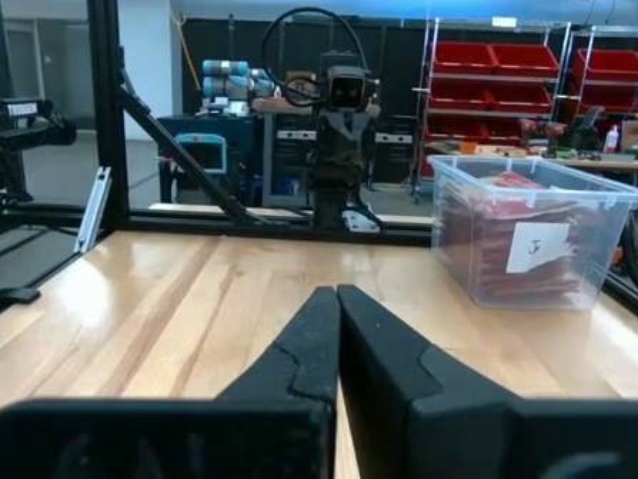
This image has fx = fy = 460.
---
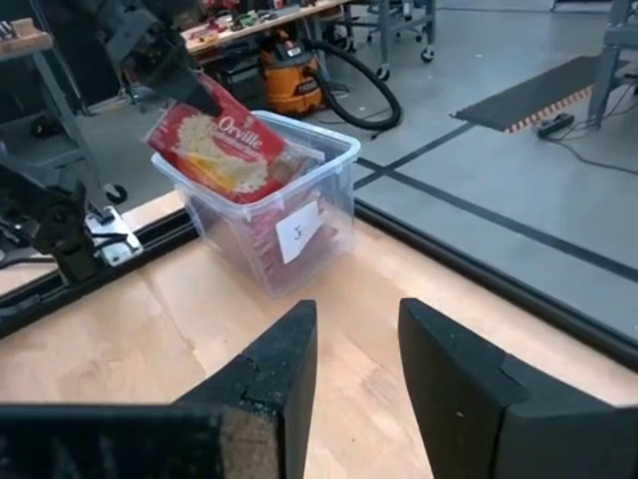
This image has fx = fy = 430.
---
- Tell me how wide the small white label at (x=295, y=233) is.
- About 61mm, judging by the image.
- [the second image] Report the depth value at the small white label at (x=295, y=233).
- 498mm from the camera.
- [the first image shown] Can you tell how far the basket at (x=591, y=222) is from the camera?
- It's about 500mm away.
